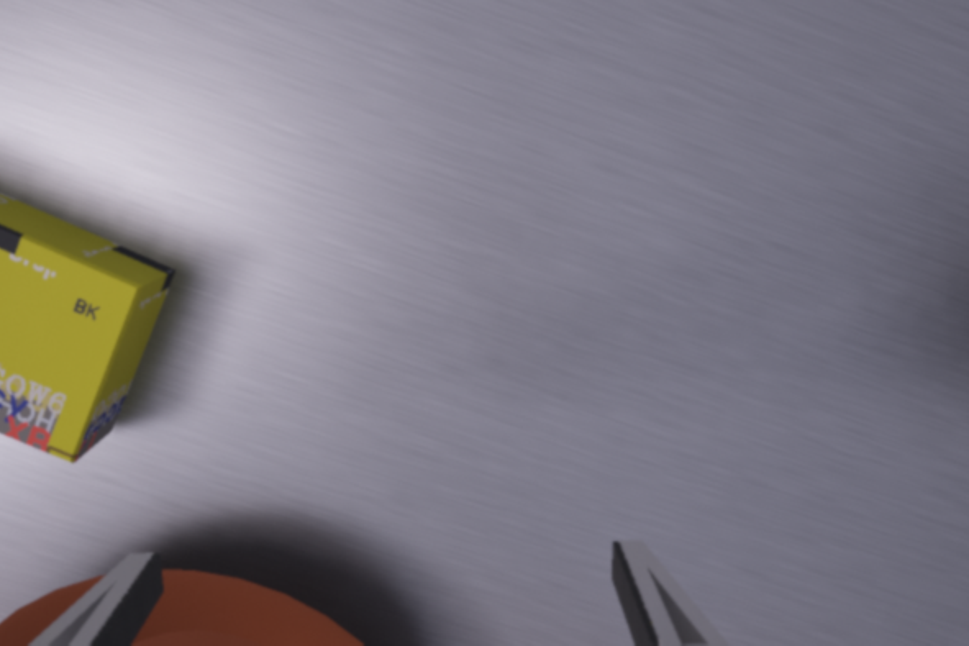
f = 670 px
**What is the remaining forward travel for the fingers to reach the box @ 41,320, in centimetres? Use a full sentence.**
The remaining forward travel before the fingers are even with the box @ 41,320 is 4.6 cm.

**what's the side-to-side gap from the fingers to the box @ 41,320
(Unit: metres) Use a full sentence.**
Measured left/right from the fingertips, the box @ 41,320 sits 0.091 m to the left.

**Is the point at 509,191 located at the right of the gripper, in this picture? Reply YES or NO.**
YES

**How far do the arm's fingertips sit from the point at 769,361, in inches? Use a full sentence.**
From the fingertips, the distance to the point at 769,361 comes to 4.9 in.

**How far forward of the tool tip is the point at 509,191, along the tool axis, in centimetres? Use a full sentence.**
The point at 509,191 lies ahead of the gripper tips, along the gripper axis, by 6.4 cm.

